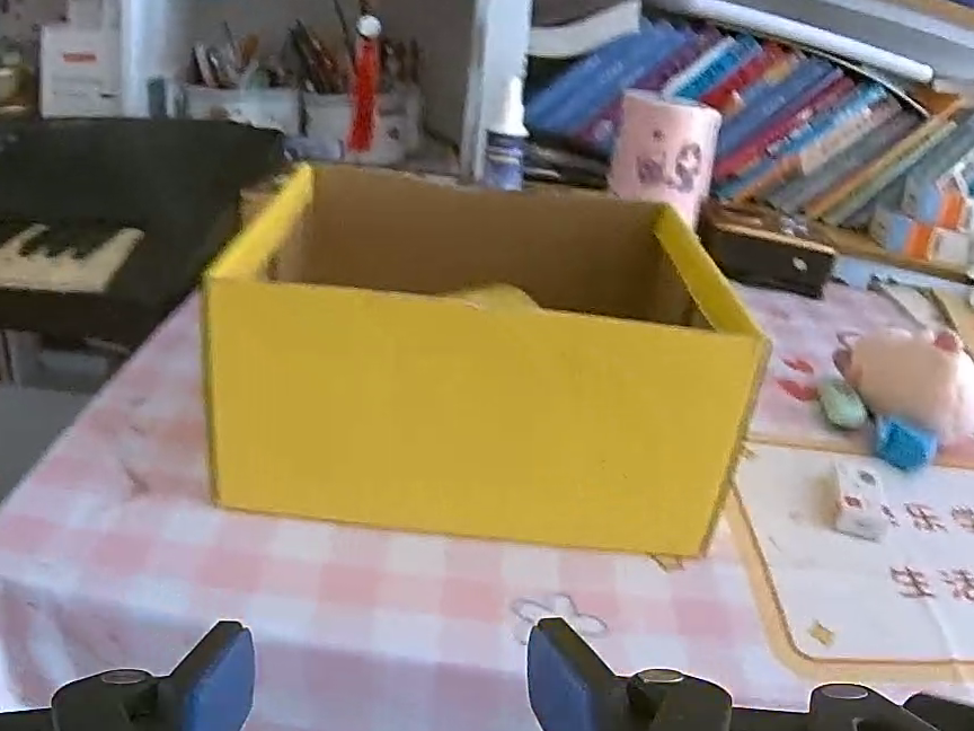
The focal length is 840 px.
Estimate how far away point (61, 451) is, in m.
0.424
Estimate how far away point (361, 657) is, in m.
0.325
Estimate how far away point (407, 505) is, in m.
0.380
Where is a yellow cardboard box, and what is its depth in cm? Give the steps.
Location: (481, 403)
Endpoints: (201, 328), (756, 393)
Size in pixels = sqrt((756 - 201)^2 + (393 - 328)^2) = 559 px
Actual size: about 23.6 cm
Depth = focal length * actual size / size in pixels = 840 * 23.6 / 559 = 35.5 cm
